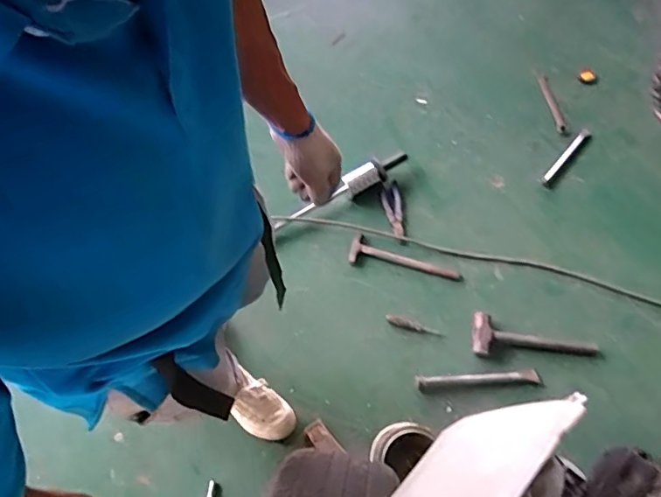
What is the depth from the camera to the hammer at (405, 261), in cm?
152.9
